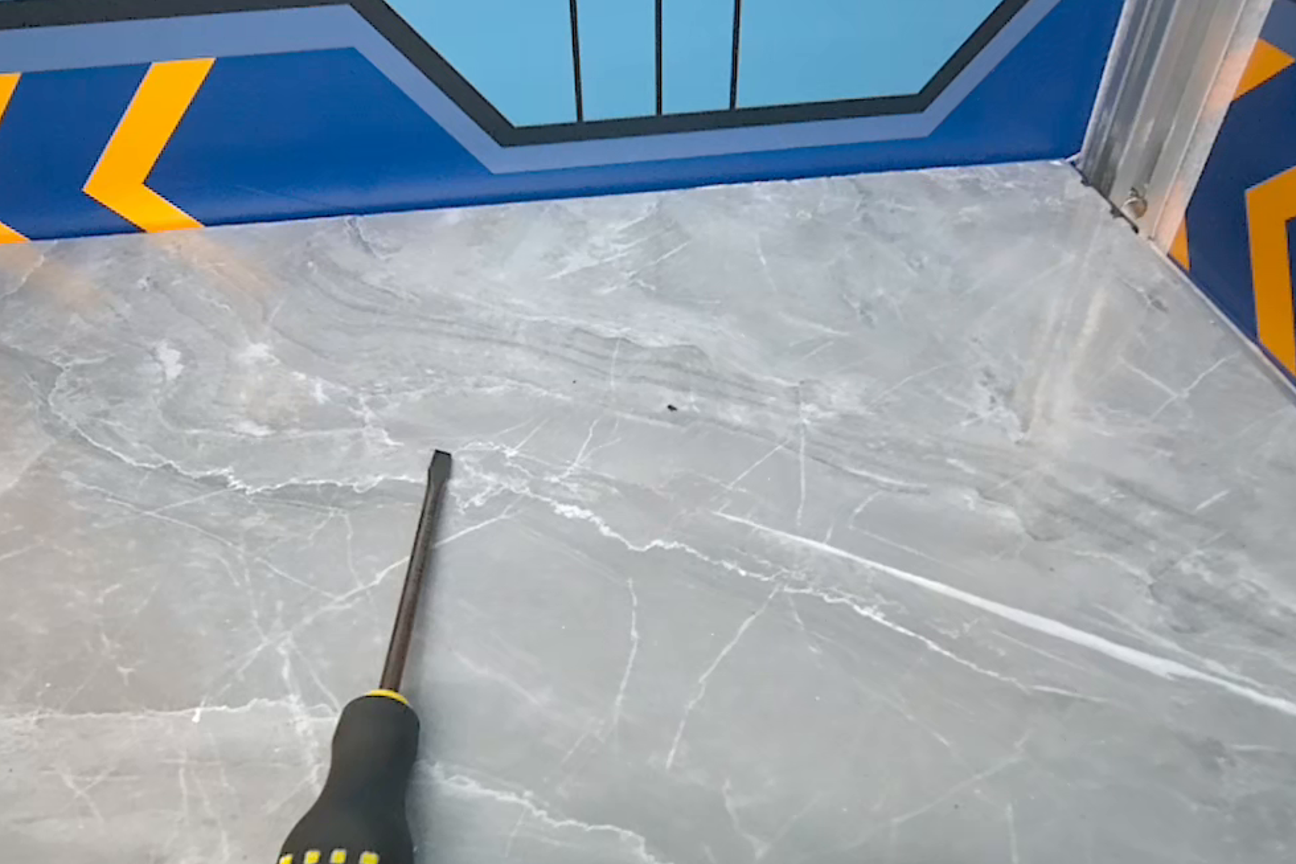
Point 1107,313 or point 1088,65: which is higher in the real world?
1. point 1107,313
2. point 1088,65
2. point 1088,65

